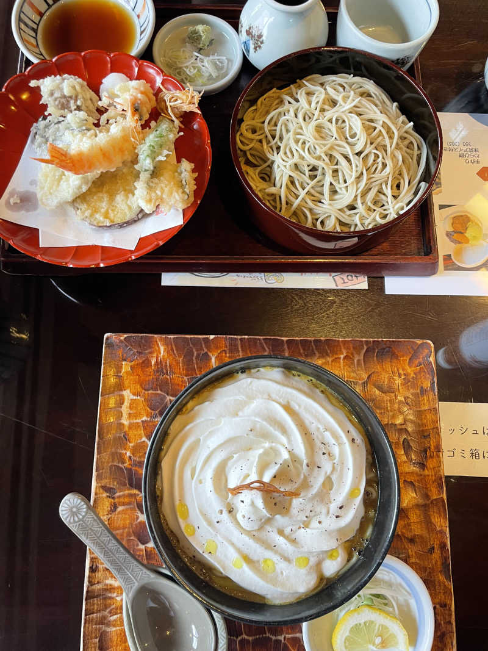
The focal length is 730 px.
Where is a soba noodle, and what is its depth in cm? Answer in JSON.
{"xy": [332, 154], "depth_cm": 58.6}
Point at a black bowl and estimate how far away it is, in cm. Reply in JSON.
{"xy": [341, 581], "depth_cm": 45.0}
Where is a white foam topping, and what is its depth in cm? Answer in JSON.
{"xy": [276, 456], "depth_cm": 46.1}
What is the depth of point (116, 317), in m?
0.581
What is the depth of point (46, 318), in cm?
58.3
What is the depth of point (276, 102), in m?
0.602
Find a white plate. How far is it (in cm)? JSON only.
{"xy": [218, 47], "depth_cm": 62.3}
